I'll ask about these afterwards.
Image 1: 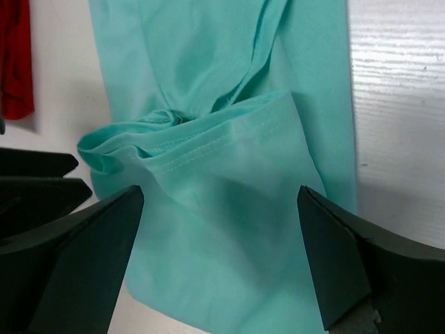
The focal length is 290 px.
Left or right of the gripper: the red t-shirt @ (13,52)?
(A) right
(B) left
(B)
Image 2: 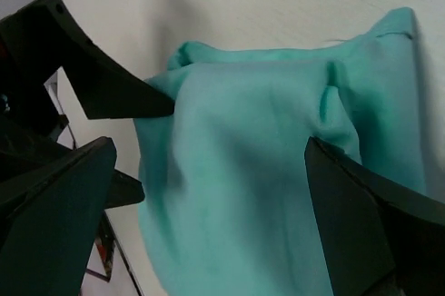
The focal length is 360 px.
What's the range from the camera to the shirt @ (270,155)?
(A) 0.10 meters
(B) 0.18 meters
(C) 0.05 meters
(B)
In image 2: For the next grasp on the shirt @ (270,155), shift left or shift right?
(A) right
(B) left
(A)
